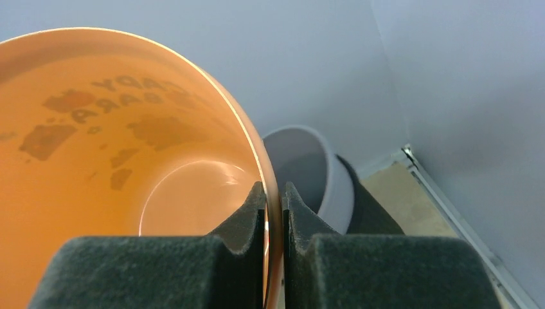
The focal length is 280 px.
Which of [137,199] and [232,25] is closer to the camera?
[137,199]

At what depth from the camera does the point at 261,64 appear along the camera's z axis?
52.4cm

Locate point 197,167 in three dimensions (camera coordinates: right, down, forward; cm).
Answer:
(-7.2, 0.8, 24.8)

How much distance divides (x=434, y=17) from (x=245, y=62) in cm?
30.8

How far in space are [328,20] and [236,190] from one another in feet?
1.309

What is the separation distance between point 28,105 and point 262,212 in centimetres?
19.3

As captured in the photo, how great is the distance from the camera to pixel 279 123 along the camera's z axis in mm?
614

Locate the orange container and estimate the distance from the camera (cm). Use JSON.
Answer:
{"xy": [128, 161], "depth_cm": 24.6}

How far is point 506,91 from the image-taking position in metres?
0.302

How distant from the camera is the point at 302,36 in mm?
504

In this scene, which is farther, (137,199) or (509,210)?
(509,210)

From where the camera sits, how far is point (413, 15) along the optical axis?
1.301ft

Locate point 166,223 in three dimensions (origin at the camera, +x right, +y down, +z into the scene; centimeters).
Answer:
(-9.9, 5.7, 24.6)

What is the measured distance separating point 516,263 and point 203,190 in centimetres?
56.5

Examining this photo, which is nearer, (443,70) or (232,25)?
(443,70)

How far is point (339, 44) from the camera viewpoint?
0.525m

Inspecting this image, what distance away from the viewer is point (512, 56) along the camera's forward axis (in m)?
0.273

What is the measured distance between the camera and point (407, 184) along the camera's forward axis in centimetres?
69.4
